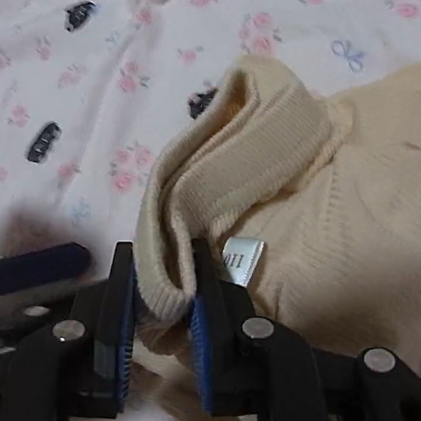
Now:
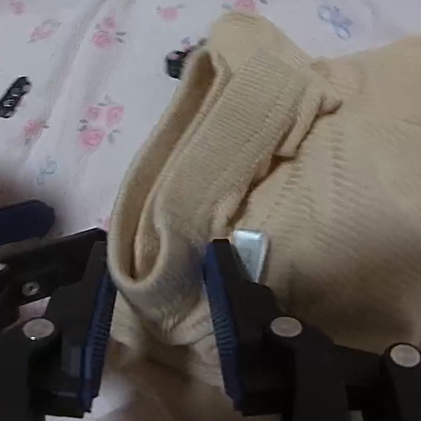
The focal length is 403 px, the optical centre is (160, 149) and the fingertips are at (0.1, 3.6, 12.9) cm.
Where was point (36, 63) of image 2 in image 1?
[64, 108]
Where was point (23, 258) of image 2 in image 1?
[63, 302]
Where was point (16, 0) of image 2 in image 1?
[41, 47]
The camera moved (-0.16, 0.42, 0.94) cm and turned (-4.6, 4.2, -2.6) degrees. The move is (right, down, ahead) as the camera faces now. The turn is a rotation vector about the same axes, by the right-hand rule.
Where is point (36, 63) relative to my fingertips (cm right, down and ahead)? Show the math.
Same point in image 1: (64, 108)
Lens distortion: small
Without the rotation = (64, 108) rotated by (4.6, -4.2, 2.6) degrees = (34, 69)
Disparity in y = 69 - 63 = 6 px, too small to triangulate
Depth ≈ 25.4 cm
Right of the camera ≈ -8.2 cm
Down from the camera ≈ -5.7 cm
Offset = (right, down, depth) - fingertips = (-8.2, -5.7, 25.4) - (0.1, 3.6, 12.9) = (-8.3, -9.3, 12.5) cm
Is that point where the fingertips would close? no
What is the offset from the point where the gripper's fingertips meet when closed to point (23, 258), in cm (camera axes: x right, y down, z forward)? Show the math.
Same point in image 1: (63, 302)
Lens distortion: too large to triangulate
Depth ≈ 12.1 cm
Right of the camera ≈ -4.4 cm
Down from the camera ≈ 3.5 cm
Offset = (right, down, depth) - fingertips = (-4.4, 3.5, 12.1) - (0.1, 3.6, 12.9) = (-4.5, -0.1, -0.8) cm
Is that point where the fingertips would close? maybe
